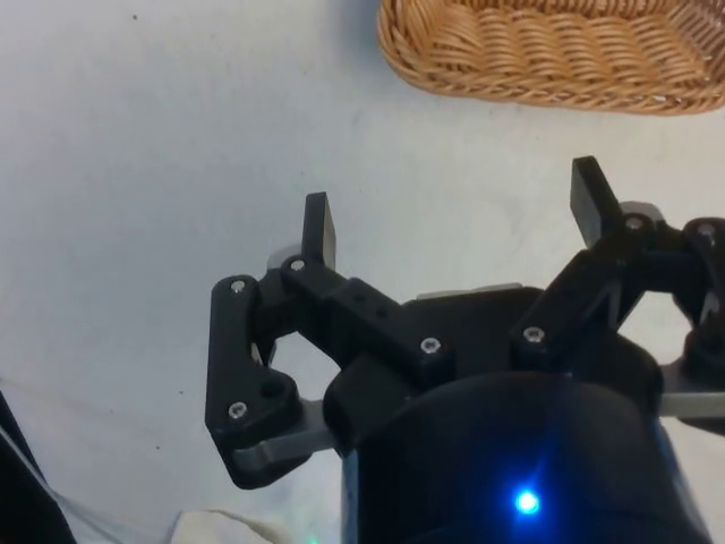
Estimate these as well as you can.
(1) Depth to the point at column 131, row 107, please. (Unit: metres) Number only.
Solution: 0.424
(2) What's the 3D distance the point at column 645, row 171 to the point at column 19, row 417, in metres? Number only.
Solution: 0.555
(3) How far off is the point at column 19, row 417 from whoever took this picture, in metres? Number only.
Solution: 0.623
(4) Which one's nearer, the point at column 94, row 425 or the point at column 276, row 118?
Solution: point at column 276, row 118
(5) So how far is the point at column 131, row 107 from the point at column 494, row 217, in metres? Number only.
Solution: 0.244
